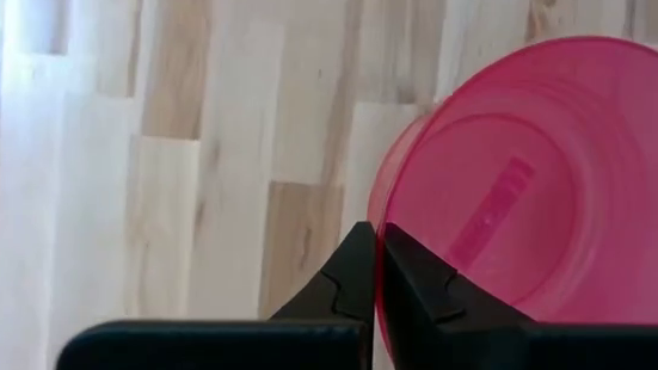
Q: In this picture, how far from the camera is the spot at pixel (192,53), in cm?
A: about 22.8 centimetres
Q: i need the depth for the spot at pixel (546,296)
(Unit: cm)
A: about 14.4 centimetres
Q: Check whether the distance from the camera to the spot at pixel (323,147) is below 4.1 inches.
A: no
